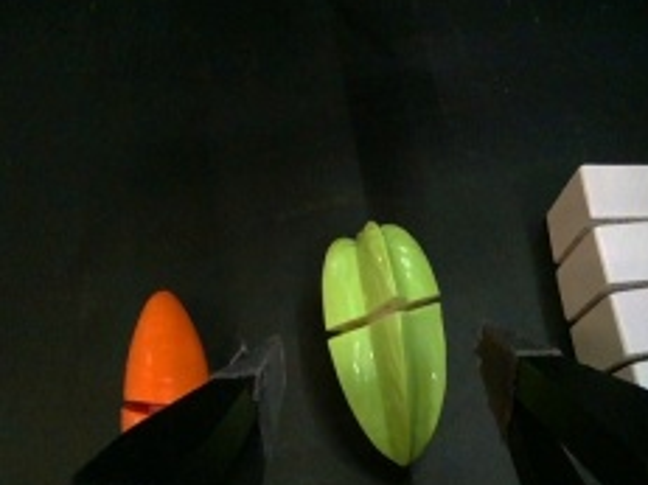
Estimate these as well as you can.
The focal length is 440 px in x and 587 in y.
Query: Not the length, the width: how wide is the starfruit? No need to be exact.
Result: Around 0.05 m.
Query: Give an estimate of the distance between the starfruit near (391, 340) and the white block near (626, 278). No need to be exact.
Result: Around 0.10 m.
